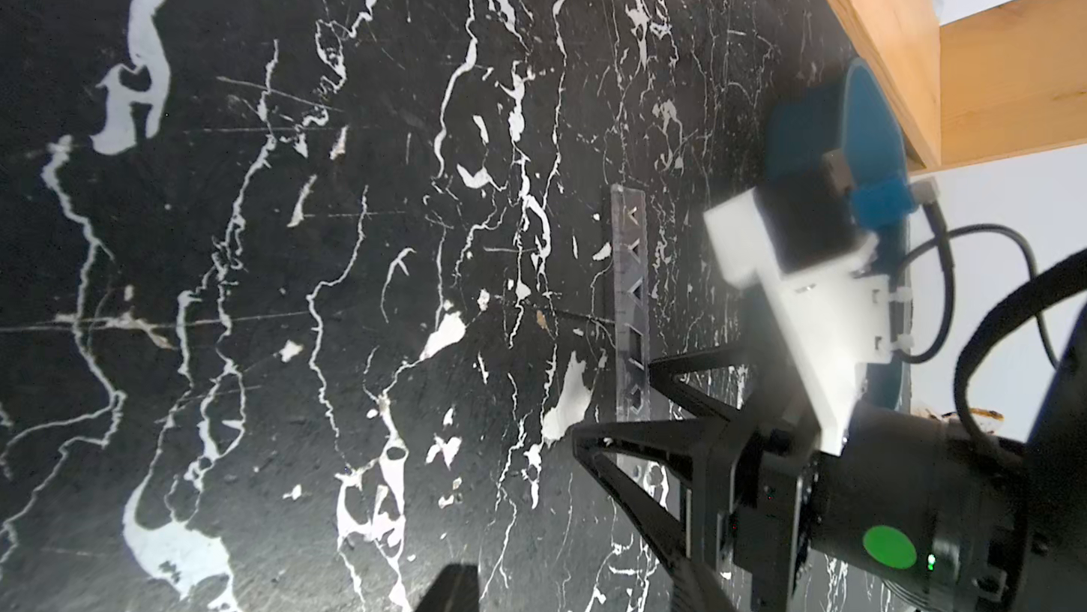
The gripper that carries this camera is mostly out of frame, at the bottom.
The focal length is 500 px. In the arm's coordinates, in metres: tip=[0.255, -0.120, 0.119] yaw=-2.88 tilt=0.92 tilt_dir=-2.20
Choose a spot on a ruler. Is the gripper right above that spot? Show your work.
Ruler: pixel (629, 271)
Where the gripper would land: (352, 478)
Error right in the image ≈ 0.145 m
Error up in the image ≈ 0.079 m
Image right, in the arm's axes = (cos(yaw), sin(yaw)) = (cos(-2.88), sin(-2.88)) = (-0.966, -0.259)
Image up, in the arm's axes = (-sin(yaw), cos(yaw)) = (0.259, -0.966)
Move = error right * image right + error up * image up = 0.145 * (-0.966, -0.259) + 0.079 * (0.259, -0.966) = (-0.120, -0.114) m
Target = tip + move = (0.255, -0.120) + (-0.120, -0.114) = (0.135, -0.234) m
Length of the move = sqrt((-0.120)^2 + (-0.114)^2) = 0.166 m
Lined up (within 0.02 m)? 0.166 >= 0.02, so no
